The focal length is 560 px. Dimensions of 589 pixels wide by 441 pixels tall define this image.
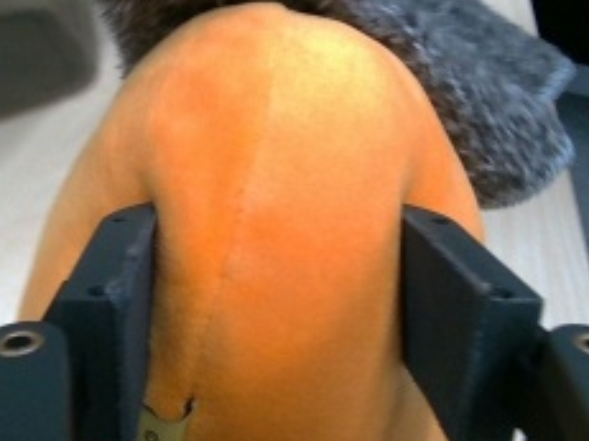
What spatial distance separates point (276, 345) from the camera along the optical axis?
0.08m

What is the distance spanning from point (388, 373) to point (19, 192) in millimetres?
224

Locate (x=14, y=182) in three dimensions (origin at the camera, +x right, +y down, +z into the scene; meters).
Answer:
(-0.140, -0.019, 0.260)

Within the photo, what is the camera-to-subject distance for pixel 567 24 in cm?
114.1

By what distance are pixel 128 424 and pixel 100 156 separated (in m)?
0.05

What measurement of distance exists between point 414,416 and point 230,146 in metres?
0.06

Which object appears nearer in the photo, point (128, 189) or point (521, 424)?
point (521, 424)

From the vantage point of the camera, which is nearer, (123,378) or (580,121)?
(123,378)

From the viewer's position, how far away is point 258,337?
8.3 centimetres

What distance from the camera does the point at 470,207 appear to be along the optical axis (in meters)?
0.12

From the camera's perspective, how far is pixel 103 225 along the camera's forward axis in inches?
3.35

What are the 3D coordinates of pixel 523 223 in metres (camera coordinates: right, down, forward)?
(0.102, 0.001, 0.265)

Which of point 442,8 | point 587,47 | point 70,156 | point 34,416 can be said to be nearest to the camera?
point 34,416

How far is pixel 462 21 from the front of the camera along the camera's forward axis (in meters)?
0.15

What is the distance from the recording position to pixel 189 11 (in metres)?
0.13

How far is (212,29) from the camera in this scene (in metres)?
0.10

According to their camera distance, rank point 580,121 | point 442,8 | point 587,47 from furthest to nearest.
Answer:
1. point 580,121
2. point 587,47
3. point 442,8

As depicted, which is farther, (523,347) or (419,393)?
(419,393)

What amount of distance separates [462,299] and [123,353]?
45mm

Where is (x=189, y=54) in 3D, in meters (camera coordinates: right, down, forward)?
(-0.018, -0.029, 0.093)

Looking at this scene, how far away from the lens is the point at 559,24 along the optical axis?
1145mm

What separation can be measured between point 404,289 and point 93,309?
5.2cm
